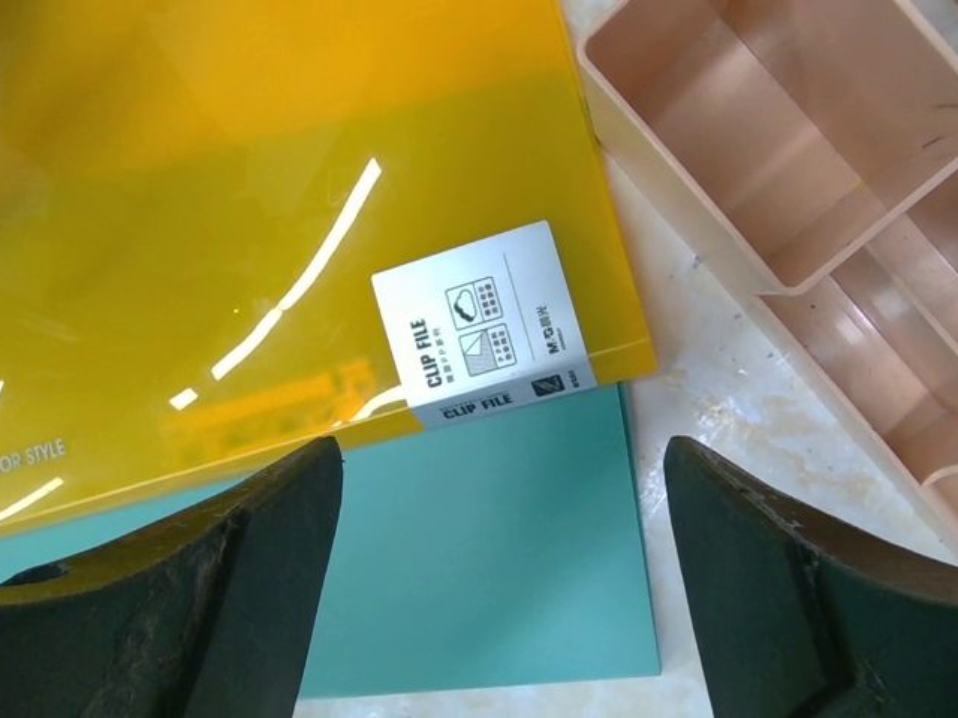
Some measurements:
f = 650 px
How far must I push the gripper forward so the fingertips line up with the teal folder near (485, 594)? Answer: 18 mm
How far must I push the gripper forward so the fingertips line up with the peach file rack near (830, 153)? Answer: 127 mm
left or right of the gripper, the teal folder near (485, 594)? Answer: left
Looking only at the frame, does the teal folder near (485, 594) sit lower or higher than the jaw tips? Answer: lower
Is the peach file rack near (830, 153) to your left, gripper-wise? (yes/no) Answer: no
